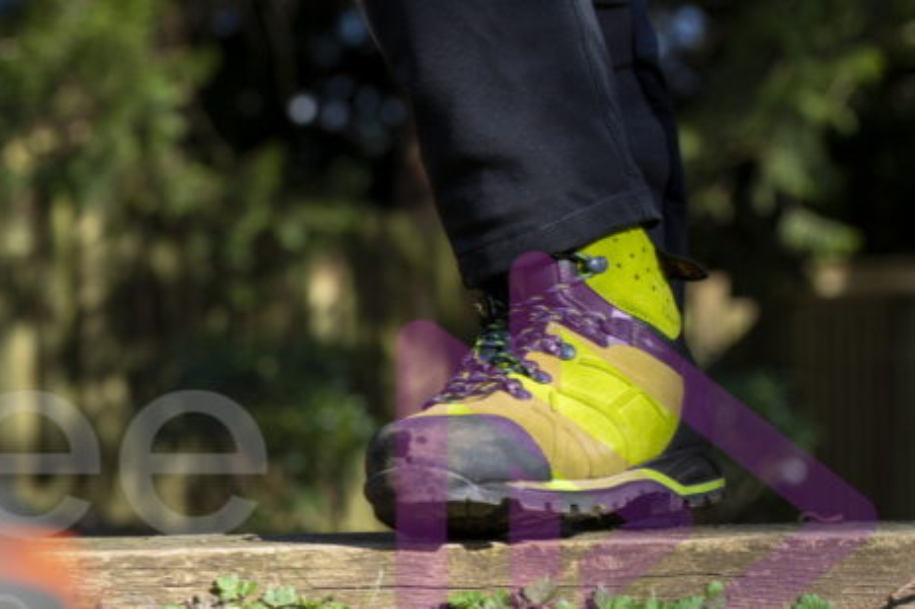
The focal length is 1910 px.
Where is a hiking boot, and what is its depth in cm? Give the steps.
Pixel: (557, 403)
Opposite edges: (391, 525), (699, 276)
Apparent span = sqrt((699 - 391)**2 + (525 - 276)**2) = 396 px
Physical span ~ 30.9 cm
Distance = focal length * physical span / apparent span = 1910 * 30.9 / 396 = 149.0 cm
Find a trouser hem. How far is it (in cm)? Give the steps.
Pixel: (557, 237)
Opposite edges: (460, 270), (647, 203)
Apparent span = sqrt((647 - 460)**2 + (270 - 203)**2) = 199 px
Physical span ~ 15.3 cm
Distance = focal length * physical span / apparent span = 1910 * 15.3 / 199 = 146.8 cm
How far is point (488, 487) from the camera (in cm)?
142.4
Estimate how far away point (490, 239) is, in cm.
148.4
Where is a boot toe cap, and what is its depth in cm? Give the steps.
Pixel: (458, 448)
Opposite edges: (371, 442), (543, 454)
Apparent span = sqrt((543 - 371)**2 + (454 - 442)**2) = 172 px
Physical span ~ 12.9 cm
Distance = focal length * physical span / apparent span = 1910 * 12.9 / 172 = 143.2 cm
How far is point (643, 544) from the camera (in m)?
1.458
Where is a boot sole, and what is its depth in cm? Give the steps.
Pixel: (541, 497)
Opposite edges: (371, 501), (722, 489)
Apparent span = sqrt((722 - 371)**2 + (501 - 489)**2) = 351 px
Physical span ~ 26.7 cm
Distance = focal length * physical span / apparent span = 1910 * 26.7 / 351 = 145.3 cm
